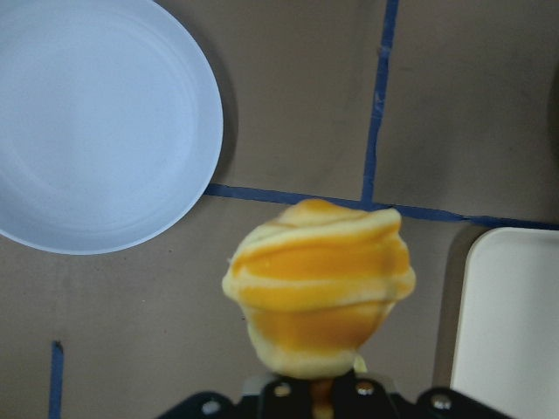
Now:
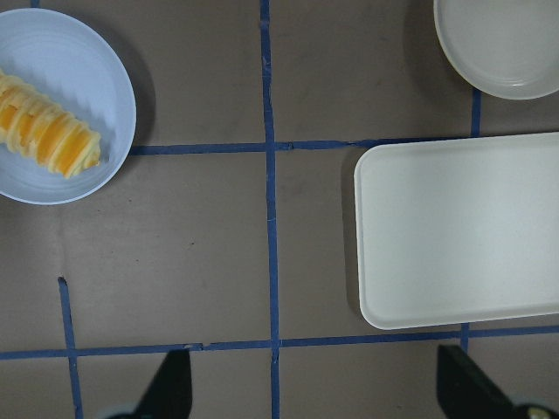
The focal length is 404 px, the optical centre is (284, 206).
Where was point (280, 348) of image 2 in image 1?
out of view
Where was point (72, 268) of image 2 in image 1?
[74, 331]
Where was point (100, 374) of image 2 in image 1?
out of view
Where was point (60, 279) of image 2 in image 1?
[55, 344]
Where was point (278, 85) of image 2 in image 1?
[389, 130]
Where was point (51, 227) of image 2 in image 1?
[56, 272]
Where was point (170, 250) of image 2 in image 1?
[212, 324]
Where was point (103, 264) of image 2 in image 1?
[118, 330]
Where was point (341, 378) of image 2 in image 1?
out of view
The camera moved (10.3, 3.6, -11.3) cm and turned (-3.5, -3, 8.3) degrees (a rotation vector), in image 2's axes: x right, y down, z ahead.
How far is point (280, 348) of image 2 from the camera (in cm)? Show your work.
Match in image 1: out of view, so can't triangulate
Depth ≈ 49.7 cm
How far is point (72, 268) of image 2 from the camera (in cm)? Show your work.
Match in image 1: (74, 331)
Lens distortion: small
Without the rotation = (74, 331) rotated by (3.5, 3, -8.3) degrees = (121, 328)
Disparity in y = 328 − 268 = 60 px
Pixels from centre = 328 − 206 = 122 px
Depth = (focal length × move down − pixels from centre × move ahead) ÷ disparity = (404 × 3.6 − 122 × (-11.3)) ÷ 60 = (1454.4 − (-1378.6)) ÷ 60 = 2833 ÷ 60 = 47.2 cm
